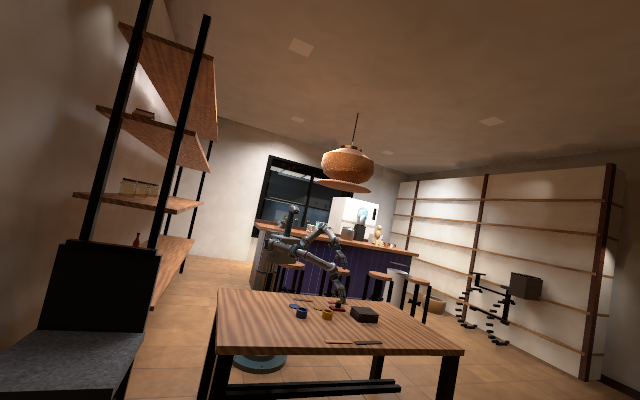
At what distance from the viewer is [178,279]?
13.365ft

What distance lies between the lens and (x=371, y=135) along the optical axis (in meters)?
5.242

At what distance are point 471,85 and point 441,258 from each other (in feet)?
12.324

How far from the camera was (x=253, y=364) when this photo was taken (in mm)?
2228

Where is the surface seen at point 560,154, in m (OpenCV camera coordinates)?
(3.964, -0.750, 4.331)

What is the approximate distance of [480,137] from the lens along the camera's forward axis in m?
4.303

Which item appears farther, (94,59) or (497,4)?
(497,4)

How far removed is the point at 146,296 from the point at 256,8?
8.473 ft

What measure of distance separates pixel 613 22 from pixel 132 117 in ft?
11.217

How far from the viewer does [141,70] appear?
246.7 cm

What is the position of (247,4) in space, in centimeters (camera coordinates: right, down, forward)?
(-67.4, -181.8, 244.4)

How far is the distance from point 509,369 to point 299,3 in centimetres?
468.8

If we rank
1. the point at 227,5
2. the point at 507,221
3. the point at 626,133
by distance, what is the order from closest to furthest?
the point at 227,5 → the point at 626,133 → the point at 507,221

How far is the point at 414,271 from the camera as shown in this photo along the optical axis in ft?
20.467

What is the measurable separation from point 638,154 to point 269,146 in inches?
247.33

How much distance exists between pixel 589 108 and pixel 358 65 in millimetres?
2643

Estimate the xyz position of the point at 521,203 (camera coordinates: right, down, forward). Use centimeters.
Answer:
(333.5, 5.8, 434.8)

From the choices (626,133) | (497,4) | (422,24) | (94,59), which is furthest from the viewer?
(626,133)

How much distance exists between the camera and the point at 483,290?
4.626 metres

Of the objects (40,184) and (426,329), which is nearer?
(40,184)

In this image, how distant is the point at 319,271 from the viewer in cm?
452.5

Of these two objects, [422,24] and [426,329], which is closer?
[426,329]

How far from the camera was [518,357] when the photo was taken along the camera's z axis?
3.712 meters
